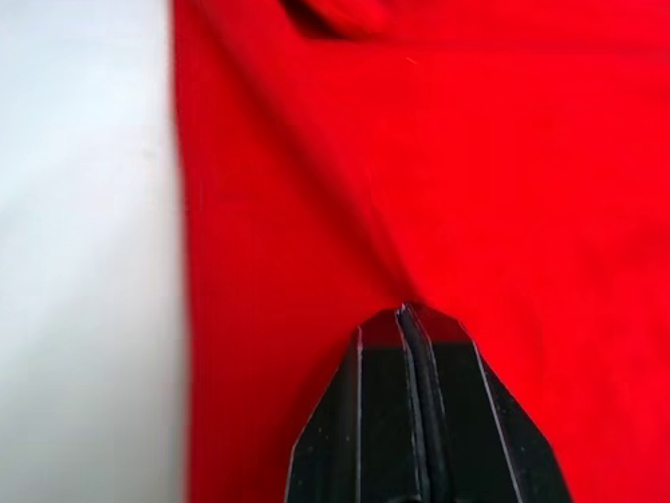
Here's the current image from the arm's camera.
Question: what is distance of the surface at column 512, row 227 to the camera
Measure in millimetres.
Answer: 118

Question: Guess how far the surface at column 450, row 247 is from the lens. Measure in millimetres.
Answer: 111

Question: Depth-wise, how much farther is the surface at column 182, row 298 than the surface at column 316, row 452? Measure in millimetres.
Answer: 48

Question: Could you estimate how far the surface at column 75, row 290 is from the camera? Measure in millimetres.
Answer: 110

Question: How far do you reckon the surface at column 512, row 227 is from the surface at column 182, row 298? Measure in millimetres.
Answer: 73

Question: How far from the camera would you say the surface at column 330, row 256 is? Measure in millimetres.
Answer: 107

